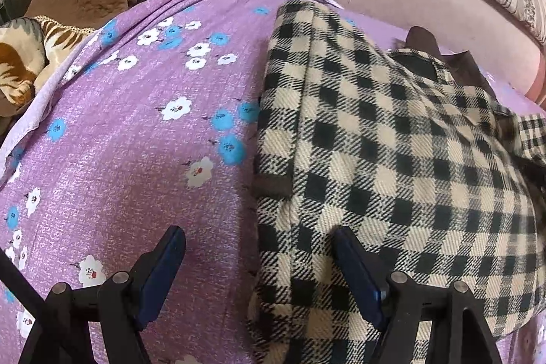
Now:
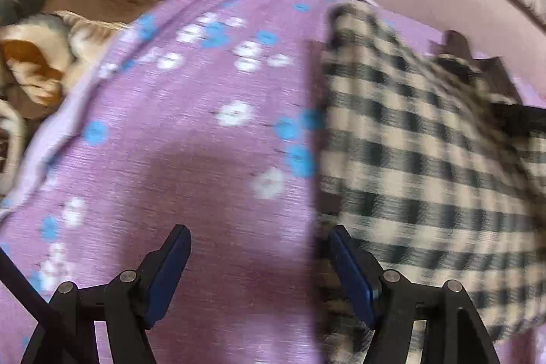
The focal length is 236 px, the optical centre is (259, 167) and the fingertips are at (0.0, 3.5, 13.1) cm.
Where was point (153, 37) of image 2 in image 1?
[117, 41]
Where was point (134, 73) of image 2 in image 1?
[96, 74]
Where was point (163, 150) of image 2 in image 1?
[112, 143]
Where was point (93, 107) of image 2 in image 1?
[58, 106]
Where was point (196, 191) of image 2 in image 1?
[136, 180]
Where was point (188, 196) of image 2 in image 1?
[129, 185]
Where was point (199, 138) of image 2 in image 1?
[144, 132]
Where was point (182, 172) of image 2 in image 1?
[126, 163]
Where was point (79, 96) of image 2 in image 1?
[45, 95]
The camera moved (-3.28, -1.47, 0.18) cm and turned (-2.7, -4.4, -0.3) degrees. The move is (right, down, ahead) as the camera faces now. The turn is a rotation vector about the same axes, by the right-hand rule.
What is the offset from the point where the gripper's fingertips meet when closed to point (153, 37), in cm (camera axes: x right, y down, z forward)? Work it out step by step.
Same point in image 1: (117, 41)
Lens distortion: too large to triangulate
Estimated depth ≈ 21.4 cm
Right of the camera ≈ -11.7 cm
Down from the camera ≈ -14.5 cm
Offset = (right, down, depth) - fingertips = (-11.7, -14.5, 21.4) - (0.0, 3.5, 13.1) = (-11.7, -18.0, 8.3) cm
Would the fingertips close on that exact spot? no
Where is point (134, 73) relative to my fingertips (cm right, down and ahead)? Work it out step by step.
Same point in image 1: (96, 74)
Lens distortion: too large to triangulate
Estimated depth ≈ 20.1 cm
Right of the camera ≈ -12.6 cm
Down from the camera ≈ -9.6 cm
Offset = (right, down, depth) - fingertips = (-12.6, -9.6, 20.1) - (0.0, 3.5, 13.1) = (-12.6, -13.1, 7.0) cm
Would the fingertips close on that exact spot? no
